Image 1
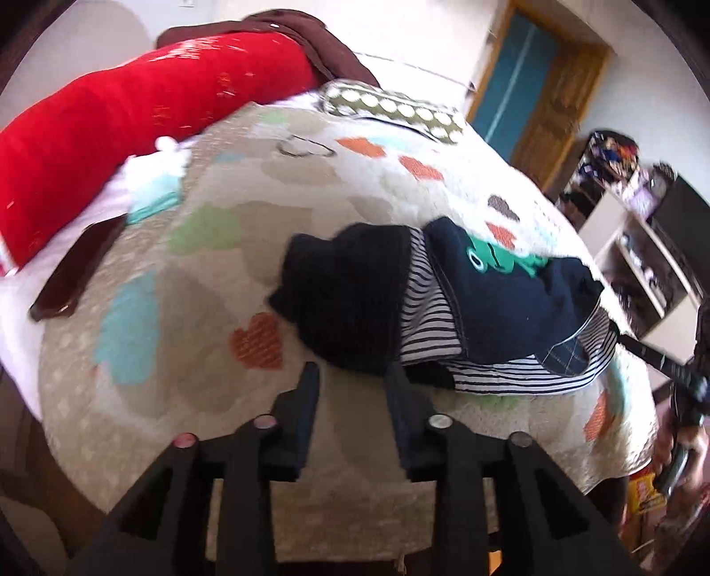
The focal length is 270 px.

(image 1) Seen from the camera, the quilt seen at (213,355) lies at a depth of seventeen centimetres.
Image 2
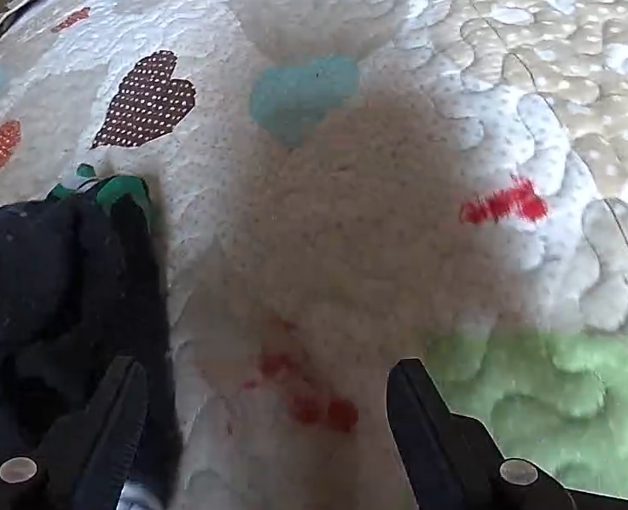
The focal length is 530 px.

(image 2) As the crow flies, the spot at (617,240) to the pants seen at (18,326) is eighteen centimetres.
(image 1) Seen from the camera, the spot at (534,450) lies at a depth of six centimetres.
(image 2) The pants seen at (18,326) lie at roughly fourteen centimetres from the camera.
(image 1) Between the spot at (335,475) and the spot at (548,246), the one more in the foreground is the spot at (335,475).
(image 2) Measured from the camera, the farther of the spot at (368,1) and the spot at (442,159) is the spot at (368,1).
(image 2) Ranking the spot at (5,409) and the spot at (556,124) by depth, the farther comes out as the spot at (556,124).
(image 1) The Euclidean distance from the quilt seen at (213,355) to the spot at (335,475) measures eleven centimetres.
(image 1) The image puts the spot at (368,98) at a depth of fifty-seven centimetres.
